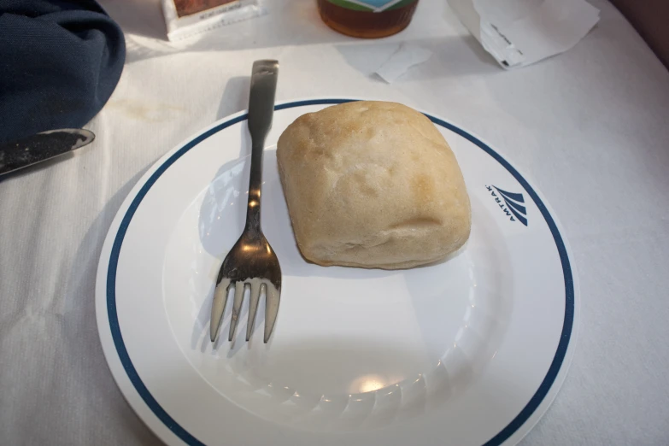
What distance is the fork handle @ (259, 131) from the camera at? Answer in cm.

about 34.1 centimetres

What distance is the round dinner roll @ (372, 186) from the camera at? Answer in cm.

about 28.4 centimetres

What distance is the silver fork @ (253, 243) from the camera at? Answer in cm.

about 30.7 centimetres

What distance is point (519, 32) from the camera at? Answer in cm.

about 45.4 centimetres

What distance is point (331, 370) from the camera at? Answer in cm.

about 28.2 centimetres

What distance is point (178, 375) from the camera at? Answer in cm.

about 26.4 centimetres

